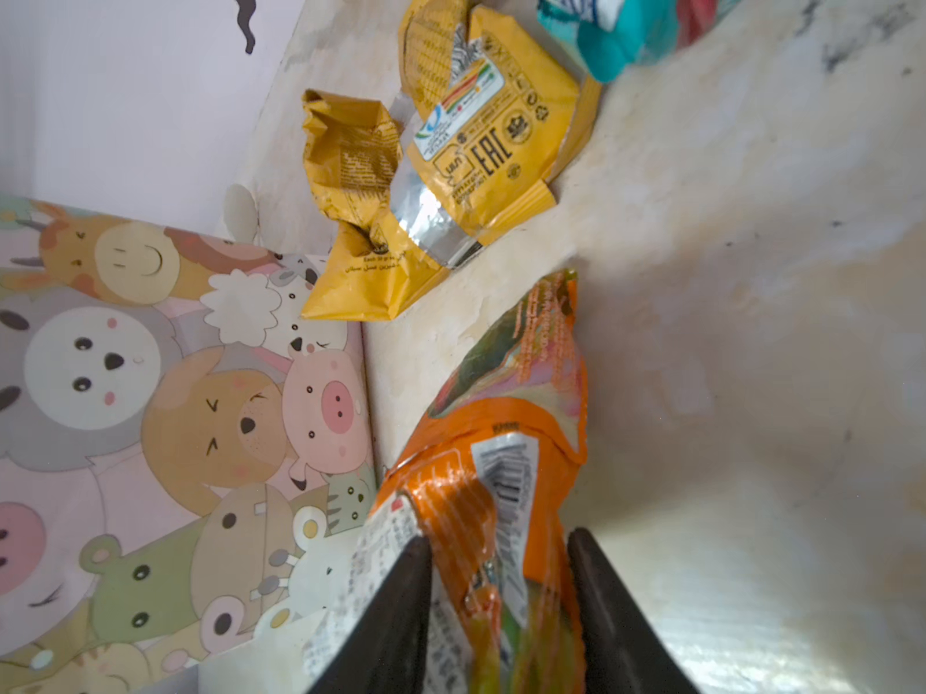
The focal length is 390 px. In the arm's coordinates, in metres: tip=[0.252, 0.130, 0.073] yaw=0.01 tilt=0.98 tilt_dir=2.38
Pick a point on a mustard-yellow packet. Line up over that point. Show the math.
Mustard-yellow packet: pixel (504, 131)
Where the gripper would land: (493, 550)
Gap right in the picture: about -0.016 m, after correcting for the viewing angle (in raw pixels, the point is right of the landing spot)
Gap up in the picture: about 0.122 m
Picture right, in the arm's axes = (cos(yaw), sin(yaw)) = (cos(0.01), sin(0.01)) = (1.000, 0.010)
Picture up, in the arm's axes = (-sin(yaw), cos(yaw)) = (-0.010, 1.000)
Move = gap right * picture right + gap up * picture up = -0.016 * (1.000, 0.010) + 0.122 * (-0.010, 1.000) = (-0.017, 0.122) m
Goal = tip + move = (0.252, 0.130) + (-0.017, 0.122) = (0.235, 0.252) m
Distance to move = sqrt((-0.017)^2 + 0.122^2) = 0.123 m
Lined up before the move (within 0.02 m)? 0.123 >= 0.02, so no
